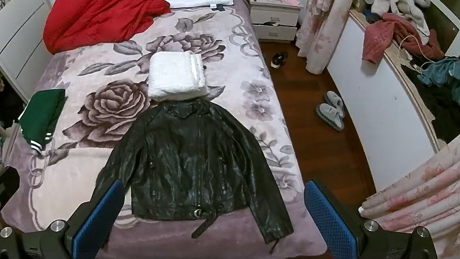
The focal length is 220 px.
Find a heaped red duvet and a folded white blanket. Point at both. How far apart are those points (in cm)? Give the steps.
Heaped red duvet: at (104, 2), depth ≈ 129.1 cm
Folded white blanket: at (176, 75), depth ≈ 99.7 cm
Offset in the image plane ≈ 91.4 cm
Depth offset = 129.1 - 99.7 = 29.4 cm
Straight-line distance = √(offset in the image plane² + depth offset²) = √(91.4² + 29.4²) = 96.0 cm
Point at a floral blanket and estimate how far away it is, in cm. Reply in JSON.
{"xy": [76, 180], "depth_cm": 78.5}
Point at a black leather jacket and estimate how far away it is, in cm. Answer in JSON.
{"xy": [191, 163], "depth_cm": 82.8}
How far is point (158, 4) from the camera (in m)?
1.474
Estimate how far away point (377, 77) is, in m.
1.111
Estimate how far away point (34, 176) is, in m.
0.785
